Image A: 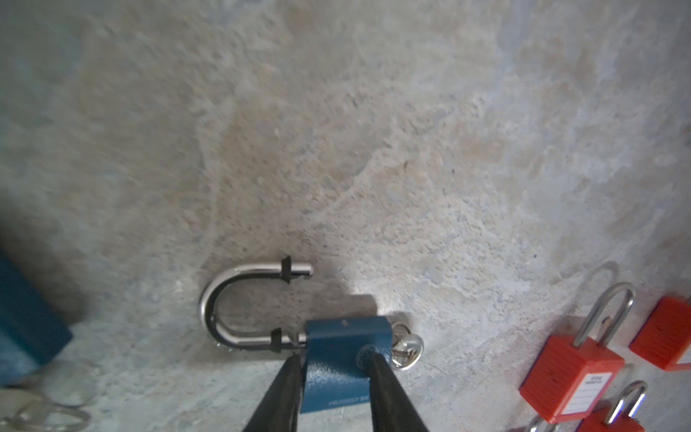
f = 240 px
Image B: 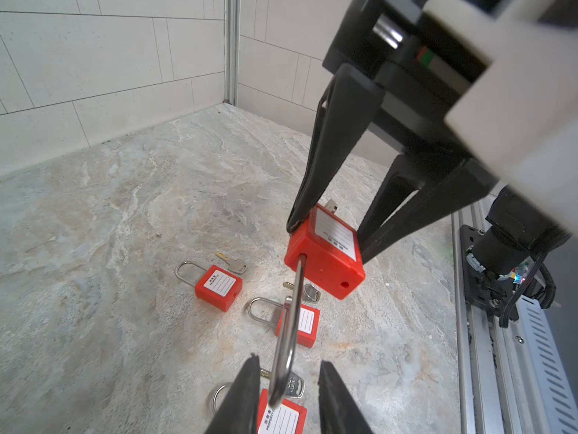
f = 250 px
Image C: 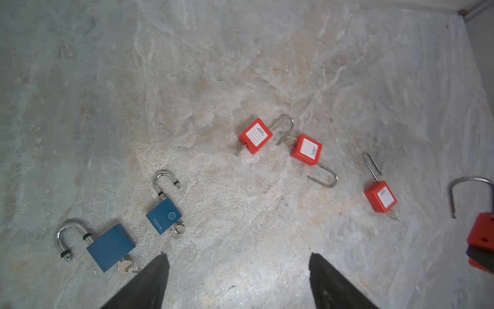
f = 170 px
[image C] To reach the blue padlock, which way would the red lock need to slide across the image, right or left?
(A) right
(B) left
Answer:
B
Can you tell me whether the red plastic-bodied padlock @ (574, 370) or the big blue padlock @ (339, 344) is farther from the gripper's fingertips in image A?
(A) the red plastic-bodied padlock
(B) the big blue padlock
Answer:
A
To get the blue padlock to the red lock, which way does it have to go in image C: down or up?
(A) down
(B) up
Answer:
B
